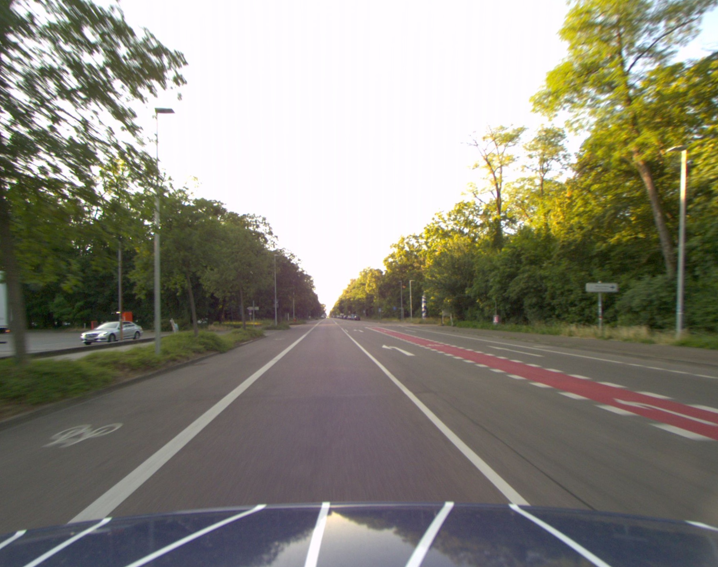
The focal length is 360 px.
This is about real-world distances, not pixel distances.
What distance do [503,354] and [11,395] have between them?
15.0 meters

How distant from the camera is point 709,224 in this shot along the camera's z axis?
18.9m

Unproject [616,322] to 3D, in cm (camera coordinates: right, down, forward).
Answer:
(1602, 256, 2447)

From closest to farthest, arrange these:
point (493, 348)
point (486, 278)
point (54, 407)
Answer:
1. point (54, 407)
2. point (493, 348)
3. point (486, 278)

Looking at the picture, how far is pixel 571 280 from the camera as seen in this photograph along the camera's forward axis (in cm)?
2658

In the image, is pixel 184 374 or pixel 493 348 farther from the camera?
pixel 493 348

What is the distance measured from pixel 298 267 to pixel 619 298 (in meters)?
30.0

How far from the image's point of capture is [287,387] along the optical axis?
26.7 ft

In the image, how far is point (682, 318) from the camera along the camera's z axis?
1753cm

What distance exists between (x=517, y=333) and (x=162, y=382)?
84.6ft

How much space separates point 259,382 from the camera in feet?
29.2

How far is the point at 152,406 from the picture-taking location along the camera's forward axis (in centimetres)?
660

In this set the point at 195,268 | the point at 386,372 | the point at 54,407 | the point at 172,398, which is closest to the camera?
the point at 54,407

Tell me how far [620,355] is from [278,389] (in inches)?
549

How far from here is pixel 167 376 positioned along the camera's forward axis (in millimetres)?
10302

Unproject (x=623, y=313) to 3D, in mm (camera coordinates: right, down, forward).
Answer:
(14266, 1744, 21287)

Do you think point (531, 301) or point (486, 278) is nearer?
point (531, 301)

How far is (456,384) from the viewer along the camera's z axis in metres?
8.29

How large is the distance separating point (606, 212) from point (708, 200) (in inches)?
324

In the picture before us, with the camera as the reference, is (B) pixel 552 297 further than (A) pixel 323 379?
Yes

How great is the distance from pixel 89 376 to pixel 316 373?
5506 mm

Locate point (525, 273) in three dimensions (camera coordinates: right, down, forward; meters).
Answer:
(13.11, -0.62, 30.88)

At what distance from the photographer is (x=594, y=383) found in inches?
347
